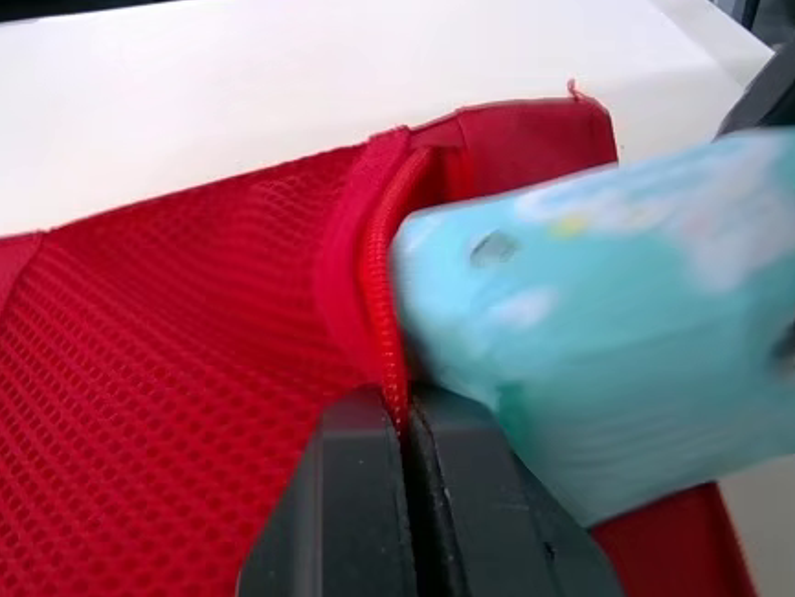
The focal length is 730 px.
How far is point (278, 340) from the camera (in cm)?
12.4
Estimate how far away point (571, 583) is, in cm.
6.1
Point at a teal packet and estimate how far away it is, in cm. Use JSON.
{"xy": [610, 307], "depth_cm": 9.1}
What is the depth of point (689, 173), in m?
0.099
